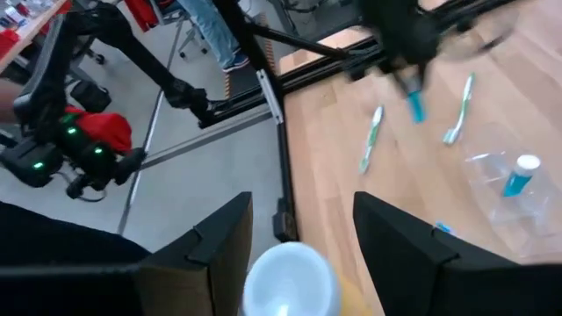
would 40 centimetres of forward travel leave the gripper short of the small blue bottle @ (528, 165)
no
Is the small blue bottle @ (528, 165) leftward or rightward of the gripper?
right
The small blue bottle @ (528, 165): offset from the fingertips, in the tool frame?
31.8 centimetres to the right; 8.8 centimetres down; 25.1 centimetres forward
